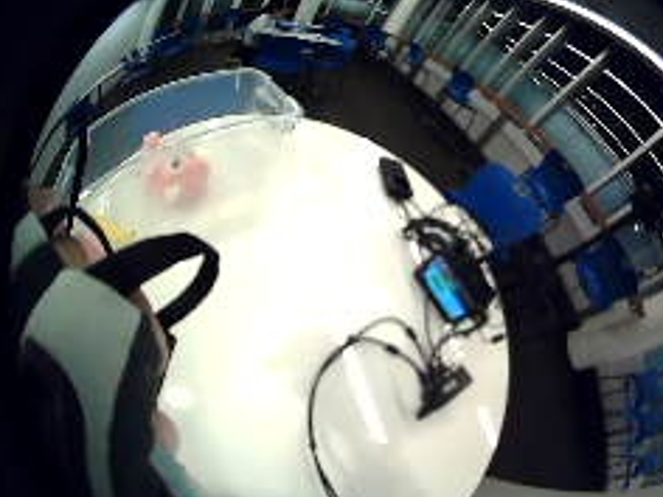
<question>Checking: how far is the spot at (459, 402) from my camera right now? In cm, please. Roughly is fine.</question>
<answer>approximately 28 centimeters</answer>
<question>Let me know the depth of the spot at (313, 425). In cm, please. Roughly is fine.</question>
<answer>approximately 24 centimeters</answer>
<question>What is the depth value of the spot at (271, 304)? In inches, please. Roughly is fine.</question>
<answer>approximately 13 inches</answer>
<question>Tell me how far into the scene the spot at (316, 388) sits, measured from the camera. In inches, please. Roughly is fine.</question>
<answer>approximately 10 inches</answer>
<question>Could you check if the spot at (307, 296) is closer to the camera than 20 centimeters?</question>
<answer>nope</answer>
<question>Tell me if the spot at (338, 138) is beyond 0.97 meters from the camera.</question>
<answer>nope</answer>
